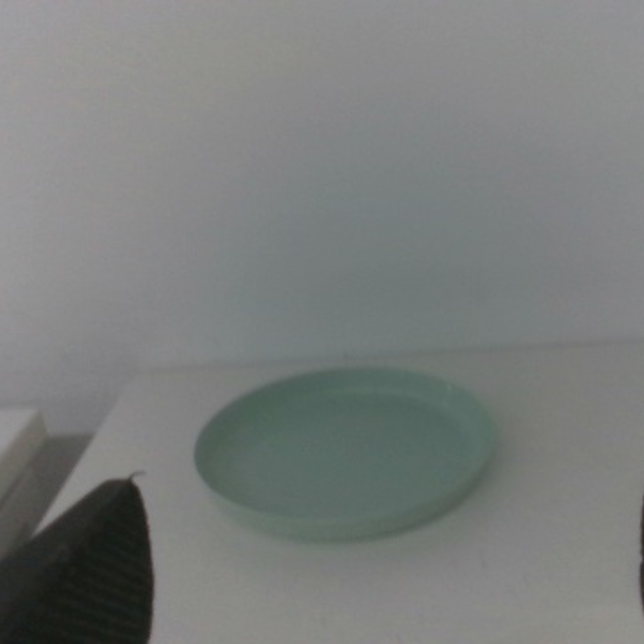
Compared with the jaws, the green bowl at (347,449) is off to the left.
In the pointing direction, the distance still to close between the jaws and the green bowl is 0.37 m.
